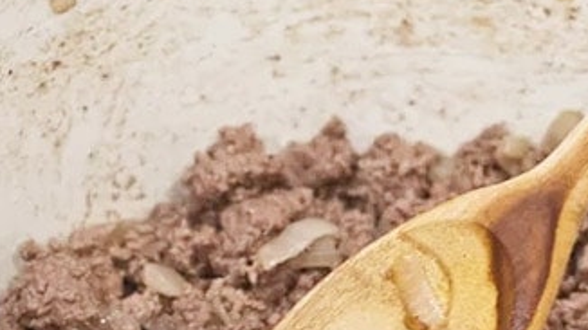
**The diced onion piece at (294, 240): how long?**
Best guess, 0.7 inches.

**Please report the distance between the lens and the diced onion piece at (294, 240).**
Roughly 20.4 inches.

